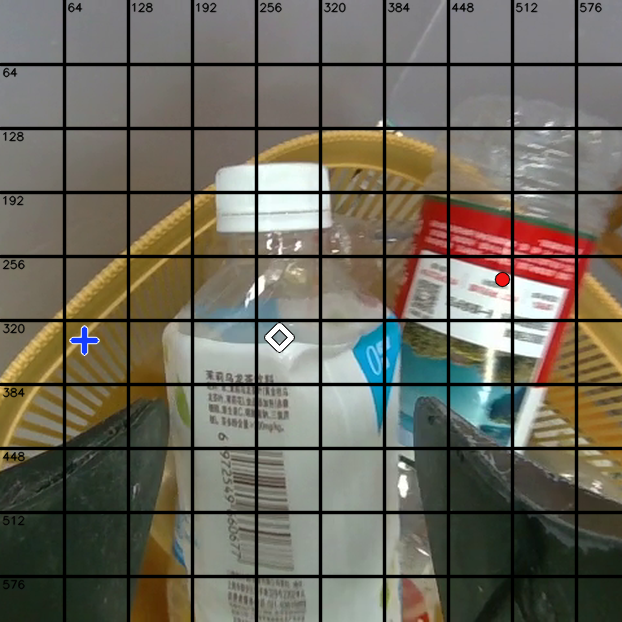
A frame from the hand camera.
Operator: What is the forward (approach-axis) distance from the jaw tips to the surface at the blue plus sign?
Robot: In the pointing direction, the distance still to close between the jaws and the surface at the blue plus sign is 46 mm.
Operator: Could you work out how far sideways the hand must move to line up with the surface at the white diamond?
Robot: The horizontal offset in the image from the tool tip to the surface at the white diamond is 2 mm left.
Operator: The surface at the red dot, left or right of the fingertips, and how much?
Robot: Laterally, the surface at the red dot lies away from the gripper tips by 65 mm right.
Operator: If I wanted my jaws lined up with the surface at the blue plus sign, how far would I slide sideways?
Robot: The lateral shift required before the jaws line up with the surface at the blue plus sign is 76 mm left.
